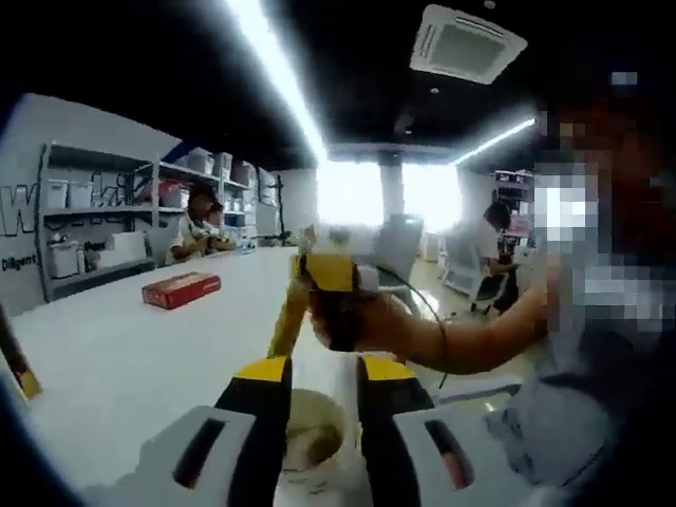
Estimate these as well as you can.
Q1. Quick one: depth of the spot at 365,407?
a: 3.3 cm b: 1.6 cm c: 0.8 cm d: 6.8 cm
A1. d

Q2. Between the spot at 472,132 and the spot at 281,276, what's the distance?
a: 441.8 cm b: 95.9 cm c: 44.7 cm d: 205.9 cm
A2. a

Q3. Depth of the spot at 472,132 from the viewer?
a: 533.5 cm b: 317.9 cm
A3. b

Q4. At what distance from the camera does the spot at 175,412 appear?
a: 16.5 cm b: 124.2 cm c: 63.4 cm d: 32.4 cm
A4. a

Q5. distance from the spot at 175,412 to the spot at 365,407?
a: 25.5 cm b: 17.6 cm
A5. a

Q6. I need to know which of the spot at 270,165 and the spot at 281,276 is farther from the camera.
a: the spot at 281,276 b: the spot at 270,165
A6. b

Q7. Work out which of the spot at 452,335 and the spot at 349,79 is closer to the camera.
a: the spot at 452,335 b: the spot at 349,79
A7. a

